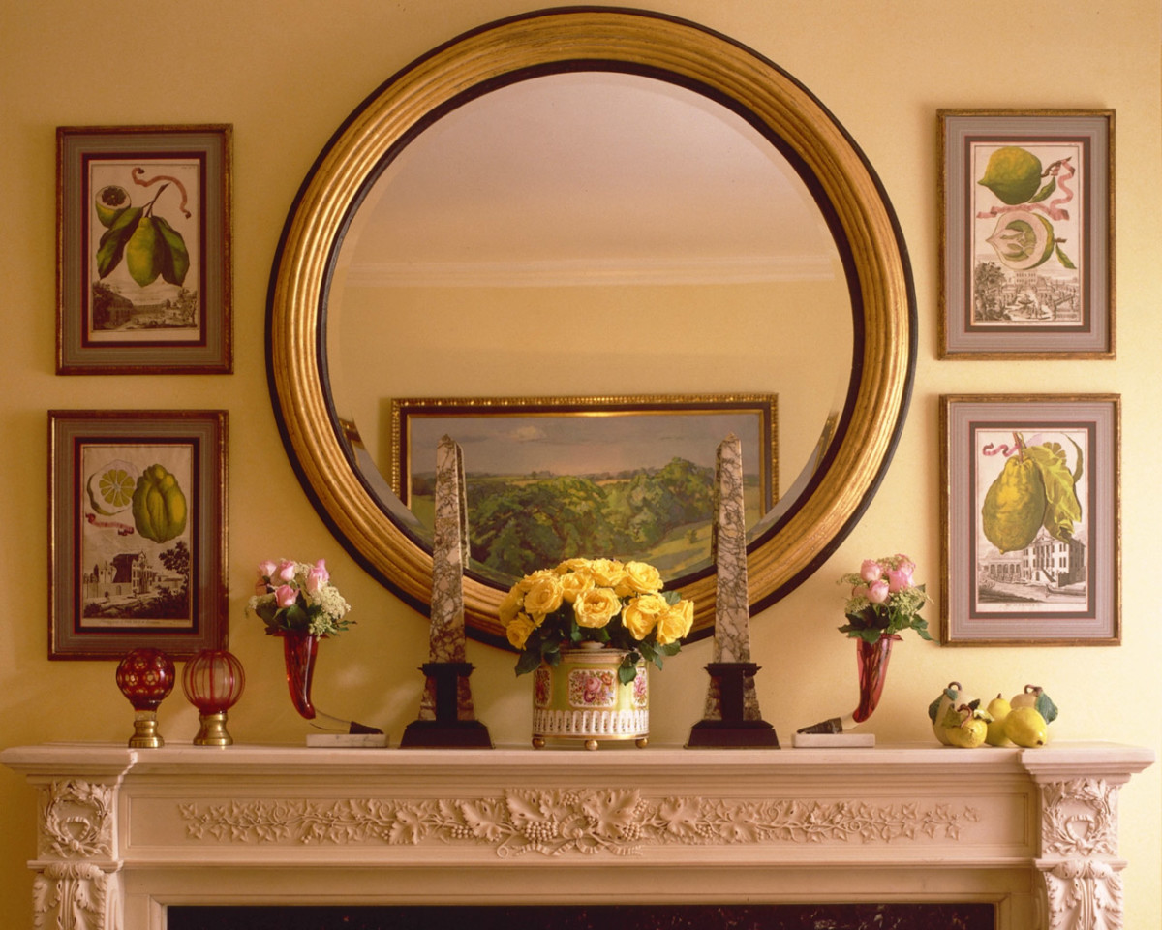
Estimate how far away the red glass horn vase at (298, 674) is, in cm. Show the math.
Edge pixels: (301, 631), (301, 716)
Physical size ≈ 18.8 cm
Size in the image = 716 - 631 = 85 px
Focal length ≈ 1180 px
Distance from the camera = focal length × physical size / size in the image = 1180 × 18.8 / 85 = 261.0 cm
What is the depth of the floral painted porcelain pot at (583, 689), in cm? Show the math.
Edge pixels: (532, 700), (648, 700)
Physical size ≈ 24.4 cm
Size in the image = 648 - 532 = 116 px
Distance from the camera = focal length × physical size / size in the image = 1180 × 24.4 / 116 = 248.2 cm
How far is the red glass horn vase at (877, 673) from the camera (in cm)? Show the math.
Edge pixels: (886, 634), (855, 722)
Physical size ≈ 20.6 cm
Size in the image = √((886 - 855)² + (722 - 634)²) = 93 px
Distance from the camera = focal length × physical size / size in the image = 1180 × 20.6 / 93 = 261.4 cm
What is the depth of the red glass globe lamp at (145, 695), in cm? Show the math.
Edge pixels: (145, 648), (145, 748)
Physical size ≈ 21.7 cm
Size in the image = 748 - 648 = 100 px
Distance from the camera = focal length × physical size / size in the image = 1180 × 21.7 / 100 = 256.1 cm
